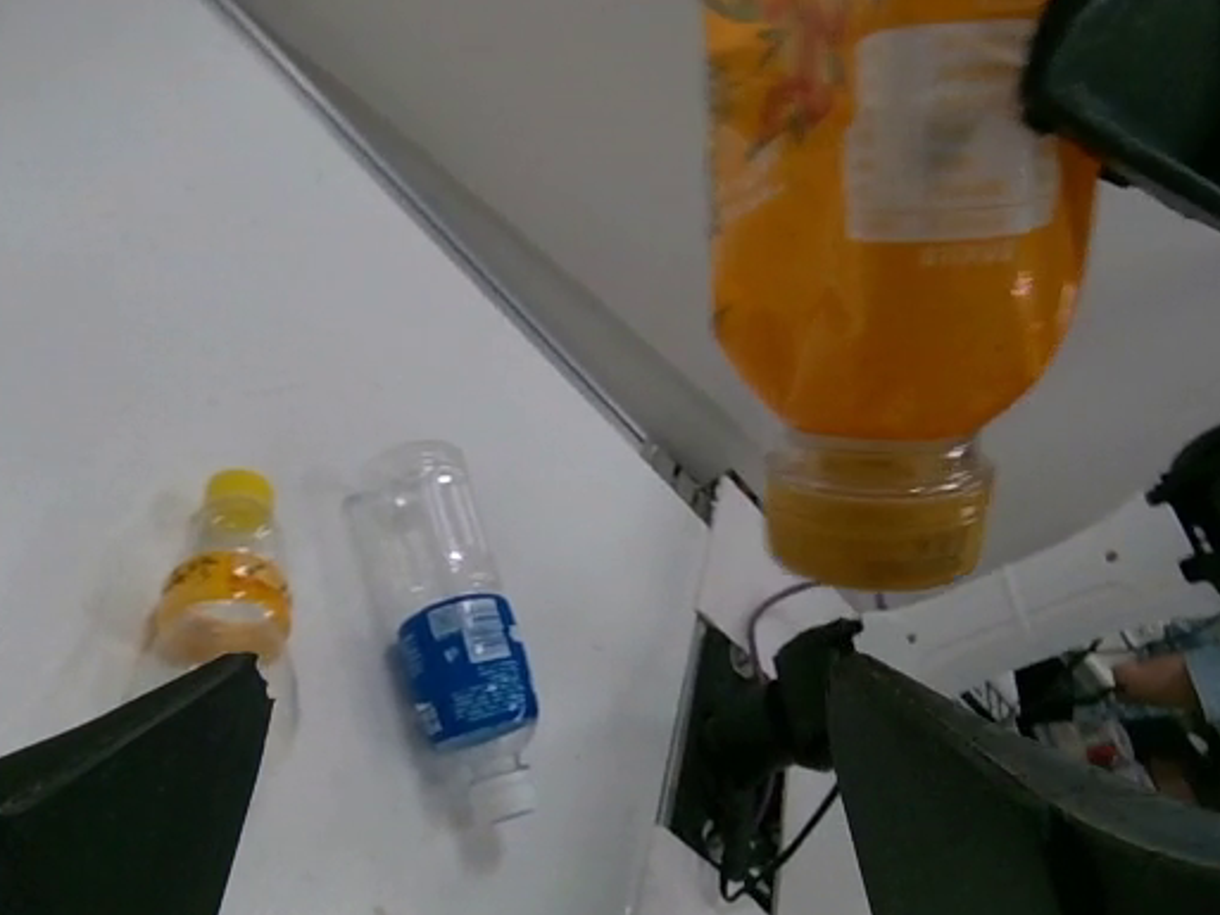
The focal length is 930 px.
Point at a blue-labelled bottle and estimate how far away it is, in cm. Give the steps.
Location: (422, 545)
Edges: (392, 451), (510, 815)
Size in pixels = sqrt((510 - 392)^2 + (815 - 451)^2) = 383 px
True size ≈ 20.6 cm
Depth = focal length * true size / size in pixels = 930 * 20.6 / 383 = 50.0 cm
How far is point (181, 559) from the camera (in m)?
0.437
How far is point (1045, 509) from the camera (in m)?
0.829
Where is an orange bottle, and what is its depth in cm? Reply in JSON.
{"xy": [897, 234], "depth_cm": 12.7}
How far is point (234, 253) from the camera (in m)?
0.551
